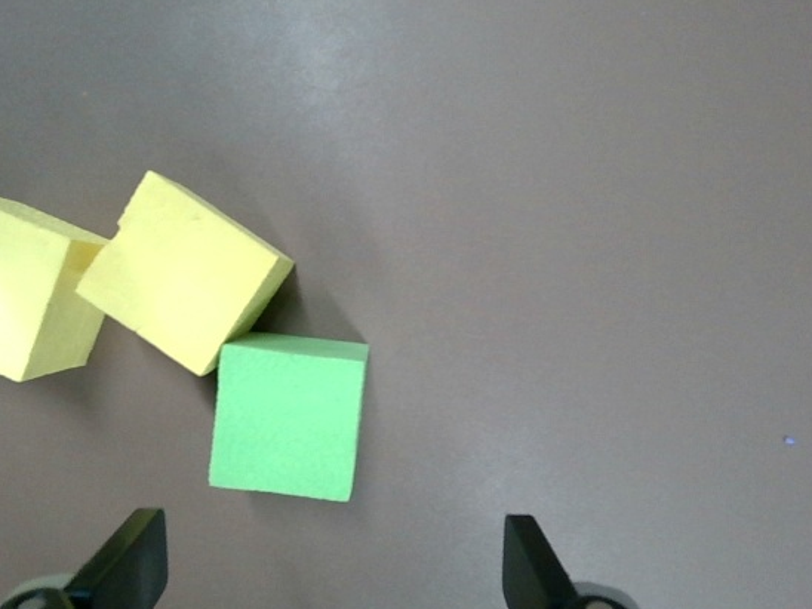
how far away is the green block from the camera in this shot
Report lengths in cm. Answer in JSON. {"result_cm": 23.7}
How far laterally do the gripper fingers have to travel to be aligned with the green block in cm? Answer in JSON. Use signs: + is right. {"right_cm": -2.4}
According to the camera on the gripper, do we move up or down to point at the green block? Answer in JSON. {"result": "up"}
